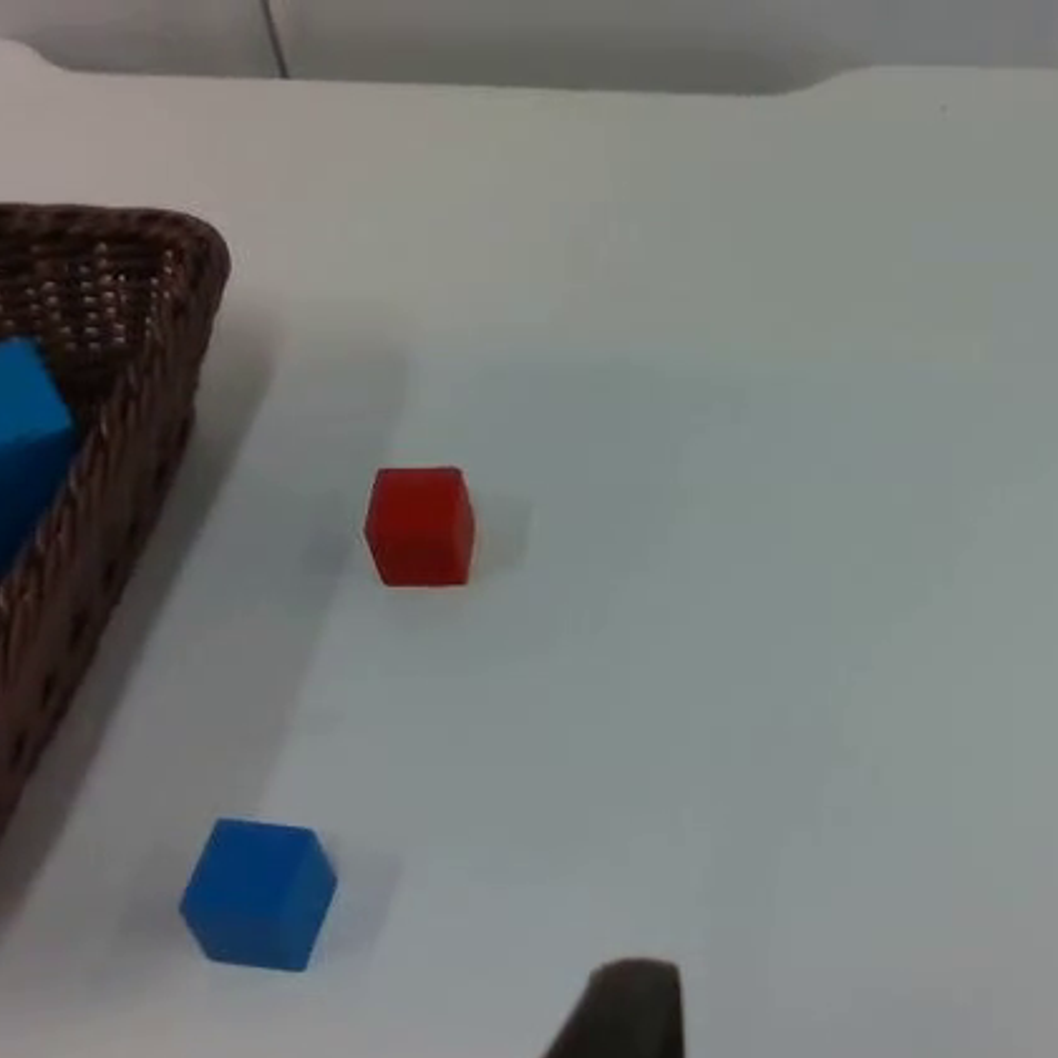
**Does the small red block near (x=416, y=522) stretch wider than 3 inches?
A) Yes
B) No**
B

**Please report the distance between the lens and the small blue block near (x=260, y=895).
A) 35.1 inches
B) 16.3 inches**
B

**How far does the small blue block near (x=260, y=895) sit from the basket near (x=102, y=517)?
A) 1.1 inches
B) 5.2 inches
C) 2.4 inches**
B

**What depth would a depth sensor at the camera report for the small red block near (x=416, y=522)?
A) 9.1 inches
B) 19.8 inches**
B

